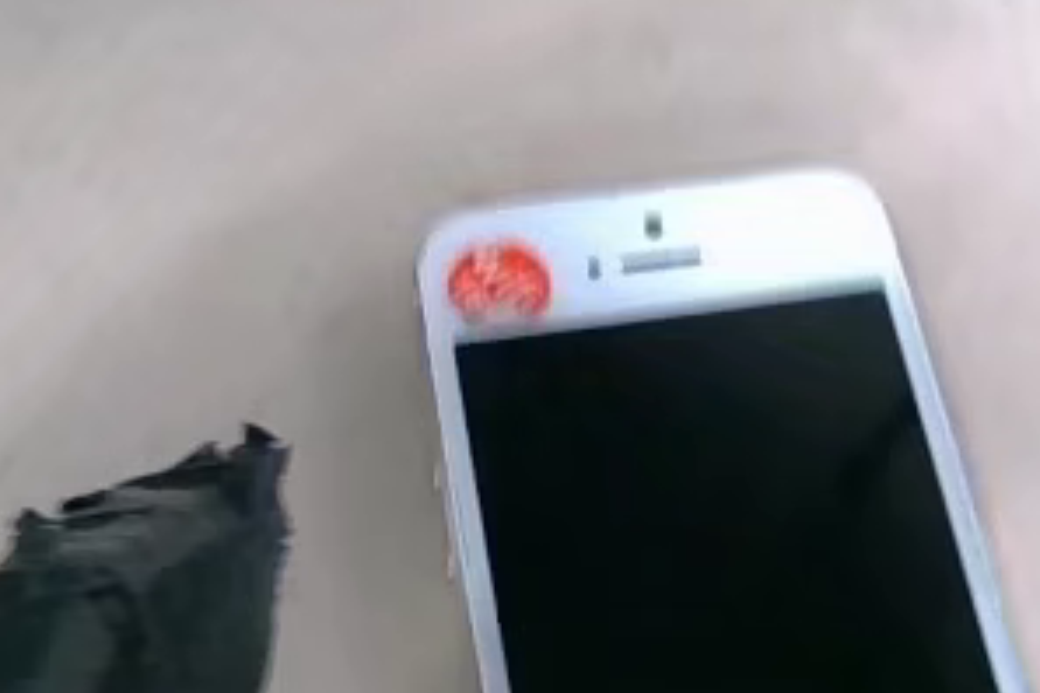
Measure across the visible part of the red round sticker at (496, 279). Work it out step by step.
Physical size ≈ 1.2 cm
Edge pixels: (446, 283), (550, 275)
Apparent size = √((550 − 446)² + (283 − 275)²) = 104 px
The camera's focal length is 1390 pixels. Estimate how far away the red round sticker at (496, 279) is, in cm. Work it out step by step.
Distance from the camera = focal length × physical size / apparent size = 1390 × 1.2 / 104 = 16.0 cm
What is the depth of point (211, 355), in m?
0.16
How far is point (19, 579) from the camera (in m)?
0.07
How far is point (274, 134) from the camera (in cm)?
16.8
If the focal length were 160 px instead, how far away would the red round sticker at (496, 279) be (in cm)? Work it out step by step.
Distance from the camera = focal length × physical size / apparent size = 160 × 1.2 / 104 = 1.8 cm
